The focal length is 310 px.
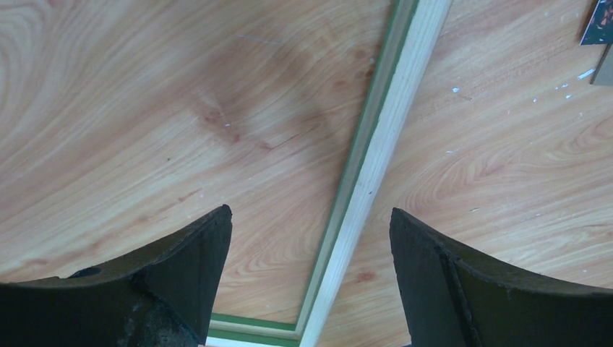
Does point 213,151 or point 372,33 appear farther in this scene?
point 213,151

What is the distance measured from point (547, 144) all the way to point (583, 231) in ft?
0.298

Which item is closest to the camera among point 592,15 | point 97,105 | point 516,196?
point 592,15

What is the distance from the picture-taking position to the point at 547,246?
0.239 meters

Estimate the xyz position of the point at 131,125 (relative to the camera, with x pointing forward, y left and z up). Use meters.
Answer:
(0.192, 0.111, 0.032)

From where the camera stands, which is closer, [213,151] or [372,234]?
[213,151]

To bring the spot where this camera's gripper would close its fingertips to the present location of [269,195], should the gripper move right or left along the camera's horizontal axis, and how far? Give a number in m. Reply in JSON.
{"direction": "left", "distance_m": 0.028}

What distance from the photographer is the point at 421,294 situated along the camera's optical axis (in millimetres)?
105

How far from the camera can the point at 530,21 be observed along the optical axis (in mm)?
156

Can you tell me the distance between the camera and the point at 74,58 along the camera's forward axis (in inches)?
6.73

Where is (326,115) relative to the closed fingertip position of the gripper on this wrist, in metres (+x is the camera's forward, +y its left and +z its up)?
(0.037, -0.010, 0.054)

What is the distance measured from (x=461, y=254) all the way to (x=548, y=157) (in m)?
0.156

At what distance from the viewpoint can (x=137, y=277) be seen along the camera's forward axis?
0.226ft

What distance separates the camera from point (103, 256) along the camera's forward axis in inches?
10.02

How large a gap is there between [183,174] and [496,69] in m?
0.200

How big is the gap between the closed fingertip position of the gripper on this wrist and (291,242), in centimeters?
10.0

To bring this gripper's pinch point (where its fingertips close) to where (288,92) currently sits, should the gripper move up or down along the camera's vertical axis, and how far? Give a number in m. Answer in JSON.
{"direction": "up", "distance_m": 0.066}

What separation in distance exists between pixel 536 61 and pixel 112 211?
0.950 ft

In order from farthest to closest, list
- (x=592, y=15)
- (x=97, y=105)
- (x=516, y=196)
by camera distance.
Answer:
(x=516, y=196)
(x=97, y=105)
(x=592, y=15)

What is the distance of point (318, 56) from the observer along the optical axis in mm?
168

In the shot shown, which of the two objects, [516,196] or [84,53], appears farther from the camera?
[516,196]

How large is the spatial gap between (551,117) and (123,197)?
0.284m

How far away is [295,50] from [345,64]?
2.8 cm

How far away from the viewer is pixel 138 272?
0.234ft

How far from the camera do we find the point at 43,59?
17.1cm

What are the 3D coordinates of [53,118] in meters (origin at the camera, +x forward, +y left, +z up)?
(0.190, 0.159, 0.036)

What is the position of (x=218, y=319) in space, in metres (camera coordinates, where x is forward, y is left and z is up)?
(0.290, 0.087, -0.134)
